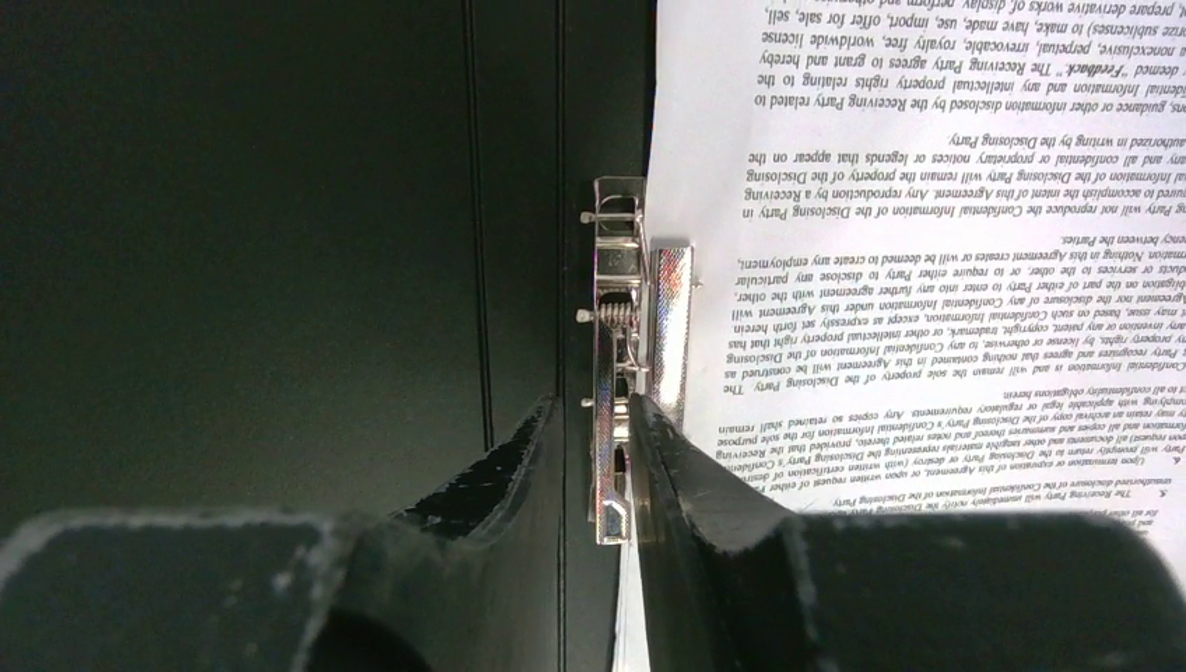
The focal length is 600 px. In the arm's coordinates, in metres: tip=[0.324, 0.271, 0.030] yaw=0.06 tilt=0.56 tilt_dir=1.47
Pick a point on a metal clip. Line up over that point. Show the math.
Metal clip: pixel (620, 350)
Spot straight below the gripper: (591, 387)
Offset right in the picture ~ 0.008 m
Offset up in the picture ~ 0.011 m
Picture right, in the arm's axes = (cos(yaw), sin(yaw)) = (cos(0.06), sin(0.06)) = (0.998, 0.060)
Picture up, in the arm's axes = (-sin(yaw), cos(yaw)) = (-0.060, 0.998)
Move = offset right * picture right + offset up * picture up = 0.008 * (0.998, 0.060) + 0.011 * (-0.060, 0.998) = (0.007, 0.011) m
New position = tip + move = (0.324, 0.271) + (0.007, 0.011) = (0.331, 0.282) m
Length of the move = sqrt(0.007**2 + 0.011**2) = 0.013 m
Already lined up (within 0.02 m)? 0.013 < 0.02, so yes
